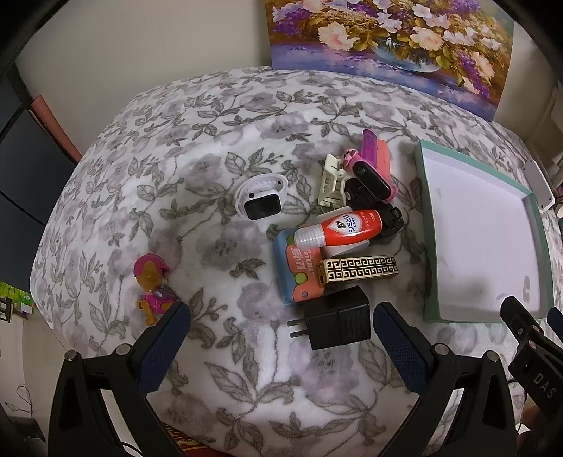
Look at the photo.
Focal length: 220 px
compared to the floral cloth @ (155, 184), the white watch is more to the right in this shot.
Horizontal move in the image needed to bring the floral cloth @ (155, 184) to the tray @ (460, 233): right.
